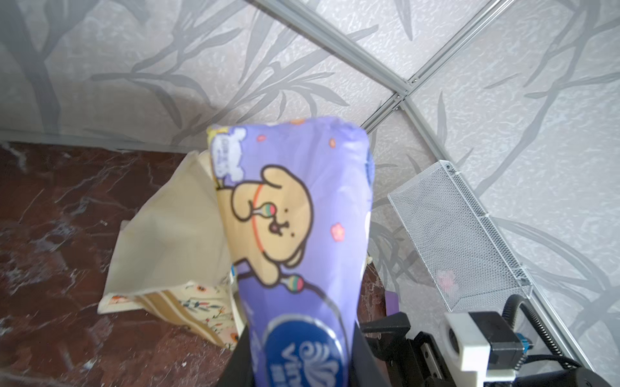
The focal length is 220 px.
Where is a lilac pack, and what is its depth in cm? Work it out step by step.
Position in the image: (294, 172)
Edge pixels: (233, 260), (366, 248)
Size in pixels = √((366 − 233)² + (260 − 248)²) = 134 px
Physical size ≈ 3.7 cm
Distance from the camera = focal length × physical size ÷ size in pixels = 220 × 3.7 ÷ 134 = 6.1 cm
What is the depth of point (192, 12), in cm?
35.1
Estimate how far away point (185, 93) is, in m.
0.462
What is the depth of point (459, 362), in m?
0.177
